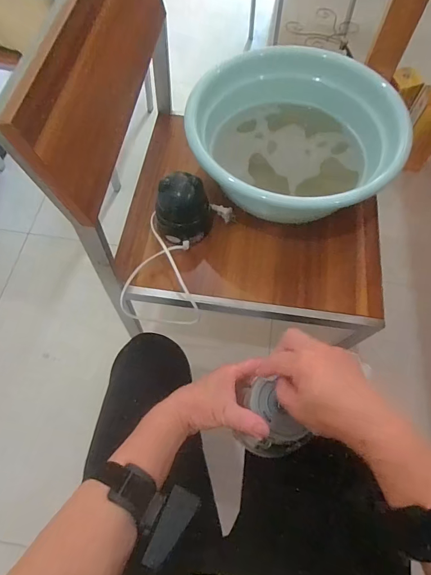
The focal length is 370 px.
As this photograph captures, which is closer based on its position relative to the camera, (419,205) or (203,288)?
(203,288)

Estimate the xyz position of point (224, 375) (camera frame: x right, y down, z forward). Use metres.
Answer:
(0.010, 0.103, 0.427)

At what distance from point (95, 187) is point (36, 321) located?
730 millimetres

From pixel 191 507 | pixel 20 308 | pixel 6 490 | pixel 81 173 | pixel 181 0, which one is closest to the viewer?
pixel 191 507

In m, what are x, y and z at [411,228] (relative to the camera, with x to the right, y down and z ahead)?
(0.758, -0.229, 1.427)

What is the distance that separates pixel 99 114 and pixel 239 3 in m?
1.918

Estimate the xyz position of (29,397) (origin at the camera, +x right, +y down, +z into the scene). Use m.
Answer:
(-0.490, 0.291, 0.959)

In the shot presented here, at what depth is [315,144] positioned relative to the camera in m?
0.703

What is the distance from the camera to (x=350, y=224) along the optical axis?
0.667m

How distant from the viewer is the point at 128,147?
1.265 m

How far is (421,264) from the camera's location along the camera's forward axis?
1.425 m

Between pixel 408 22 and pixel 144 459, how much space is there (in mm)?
1217

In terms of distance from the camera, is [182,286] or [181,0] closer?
[182,286]

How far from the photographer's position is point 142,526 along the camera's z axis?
335 mm

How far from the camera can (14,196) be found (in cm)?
119.1

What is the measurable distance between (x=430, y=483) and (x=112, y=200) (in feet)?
3.836

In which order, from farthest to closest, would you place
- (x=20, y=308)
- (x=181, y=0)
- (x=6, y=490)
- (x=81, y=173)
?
(x=181, y=0)
(x=20, y=308)
(x=6, y=490)
(x=81, y=173)

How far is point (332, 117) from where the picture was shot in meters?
0.721

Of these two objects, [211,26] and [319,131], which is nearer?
[319,131]

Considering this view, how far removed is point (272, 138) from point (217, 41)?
1.643 meters

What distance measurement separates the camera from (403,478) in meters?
0.279

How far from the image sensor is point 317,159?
0.704m

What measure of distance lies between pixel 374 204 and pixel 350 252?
0.117 m
